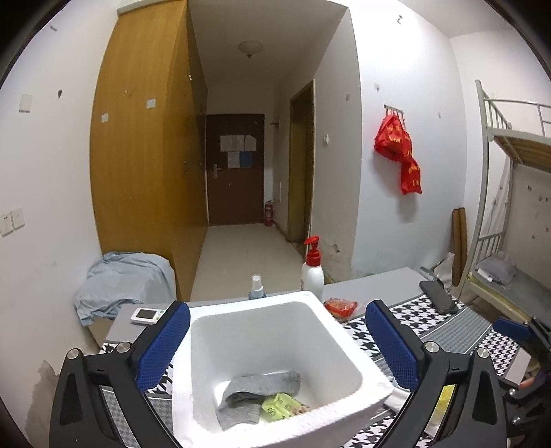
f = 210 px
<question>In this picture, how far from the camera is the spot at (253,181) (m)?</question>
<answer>Close to 3.750 m.</answer>
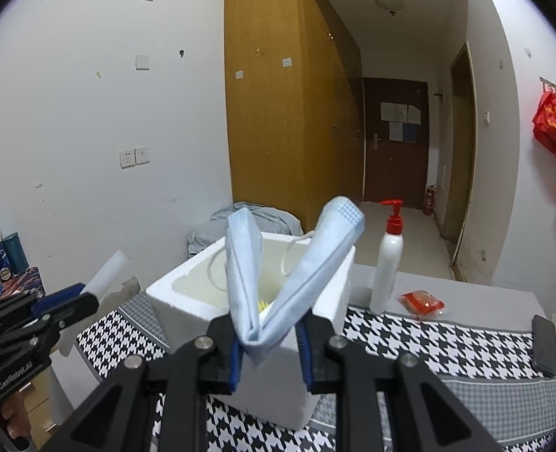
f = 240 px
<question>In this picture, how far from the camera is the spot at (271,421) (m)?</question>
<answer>Close to 0.202 m.</answer>
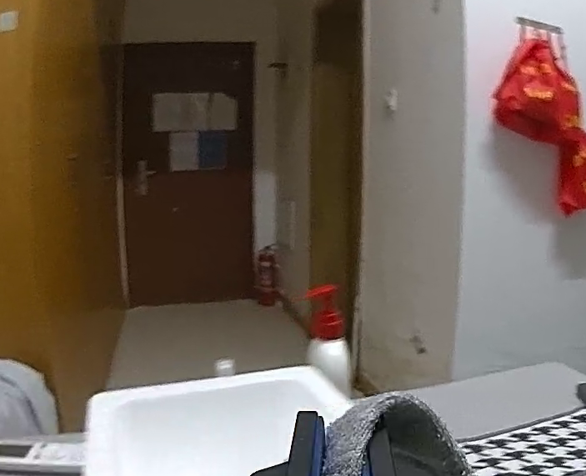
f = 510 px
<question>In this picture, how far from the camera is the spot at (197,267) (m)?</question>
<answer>Close to 4.028 m.</answer>
